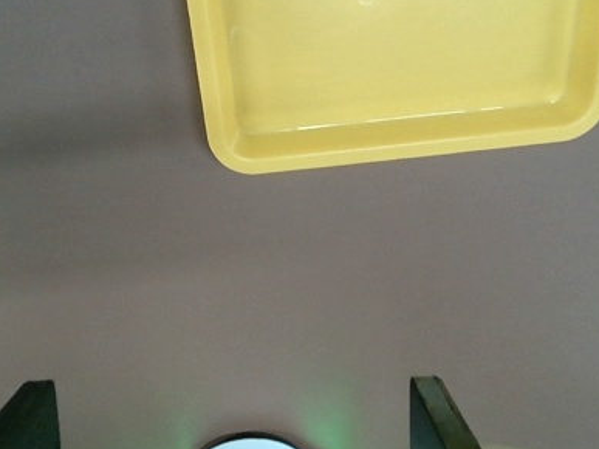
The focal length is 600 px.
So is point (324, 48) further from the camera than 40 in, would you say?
Nope.
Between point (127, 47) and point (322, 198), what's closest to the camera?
Point (127, 47).
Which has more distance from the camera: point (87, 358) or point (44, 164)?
Point (87, 358).
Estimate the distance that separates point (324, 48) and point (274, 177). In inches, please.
4.8 in.
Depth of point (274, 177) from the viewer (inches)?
20.8 in.
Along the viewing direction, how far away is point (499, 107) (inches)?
20.2 in.
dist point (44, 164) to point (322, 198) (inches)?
9.7 in.
